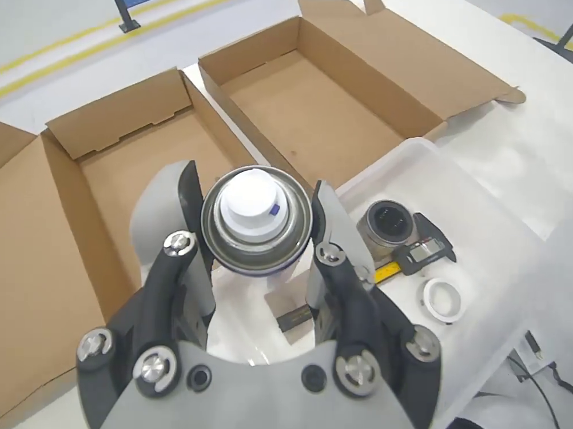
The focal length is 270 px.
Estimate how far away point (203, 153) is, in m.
0.421
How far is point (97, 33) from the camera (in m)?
1.993
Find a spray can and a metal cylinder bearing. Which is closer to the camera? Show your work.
Spray can: at (254, 228), depth ≈ 10.6 cm
Metal cylinder bearing: at (388, 228), depth ≈ 29.8 cm
Depths: 10.6 < 29.8
Answer: spray can
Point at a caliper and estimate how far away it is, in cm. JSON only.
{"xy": [424, 253], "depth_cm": 32.4}
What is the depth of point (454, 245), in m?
0.343
